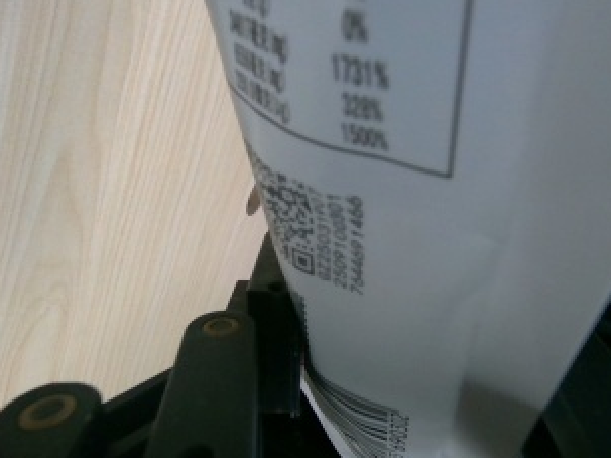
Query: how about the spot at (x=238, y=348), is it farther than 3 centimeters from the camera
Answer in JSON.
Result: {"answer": true}
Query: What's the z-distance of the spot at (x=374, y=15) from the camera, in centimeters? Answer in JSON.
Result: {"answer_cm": 4.2}
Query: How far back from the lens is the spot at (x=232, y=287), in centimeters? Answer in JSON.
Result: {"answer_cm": 53.0}
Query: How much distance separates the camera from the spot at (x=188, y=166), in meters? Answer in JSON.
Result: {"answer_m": 0.315}
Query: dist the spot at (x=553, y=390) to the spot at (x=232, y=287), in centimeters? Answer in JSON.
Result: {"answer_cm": 48.8}
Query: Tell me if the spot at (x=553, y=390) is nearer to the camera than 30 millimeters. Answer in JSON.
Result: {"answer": false}
